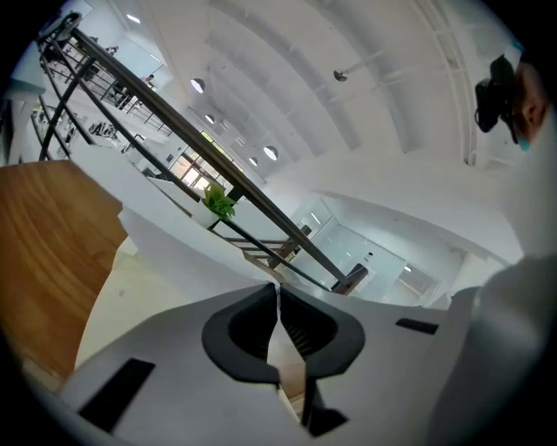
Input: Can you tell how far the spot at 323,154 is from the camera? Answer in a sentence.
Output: Measured from the camera, the spot at 323,154 is 385.6 centimeters away.
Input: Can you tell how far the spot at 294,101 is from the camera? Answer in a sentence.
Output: Measured from the camera, the spot at 294,101 is 274.5 centimeters away.
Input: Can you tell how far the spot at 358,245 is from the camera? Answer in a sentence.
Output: Measured from the camera, the spot at 358,245 is 343.8 centimeters away.
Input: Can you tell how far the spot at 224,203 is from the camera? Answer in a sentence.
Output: Measured from the camera, the spot at 224,203 is 45.8 centimeters away.
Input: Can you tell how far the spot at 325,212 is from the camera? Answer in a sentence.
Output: Measured from the camera, the spot at 325,212 is 398.5 centimeters away.
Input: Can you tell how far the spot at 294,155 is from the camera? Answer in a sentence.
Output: Measured from the camera, the spot at 294,155 is 479.0 centimeters away.
